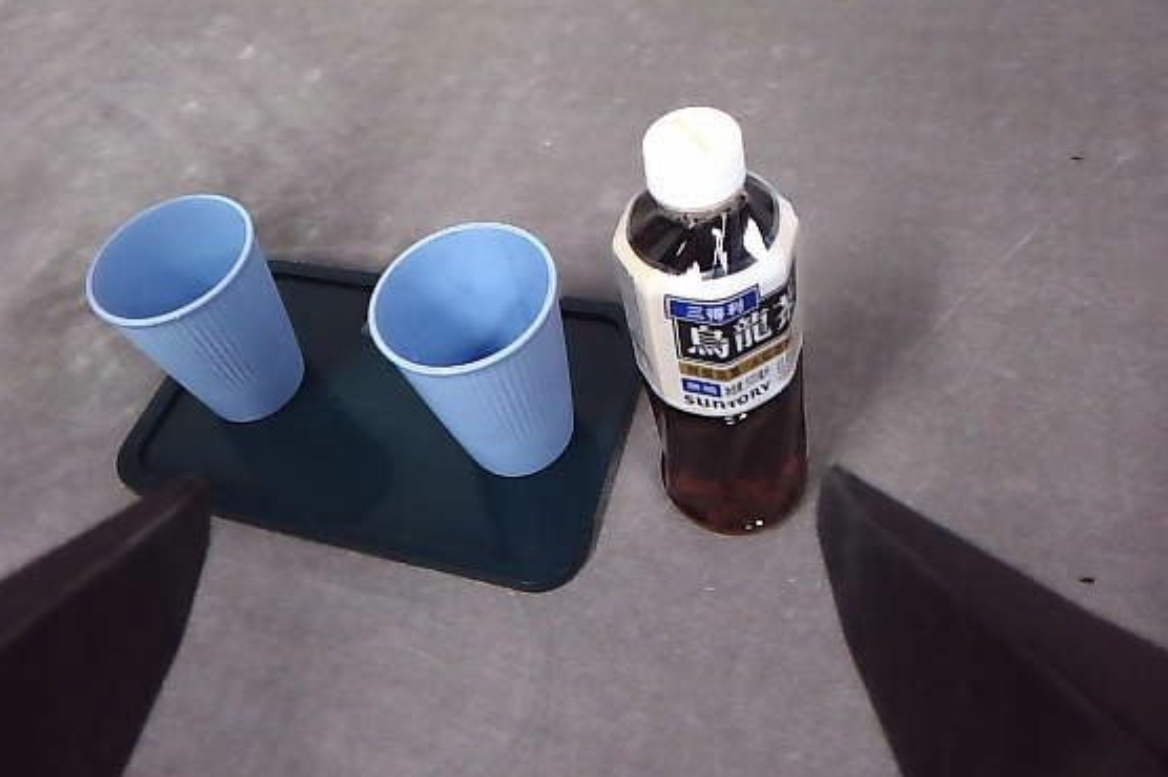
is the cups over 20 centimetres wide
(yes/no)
No

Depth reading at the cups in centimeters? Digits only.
43.6

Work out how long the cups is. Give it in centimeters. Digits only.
12.0

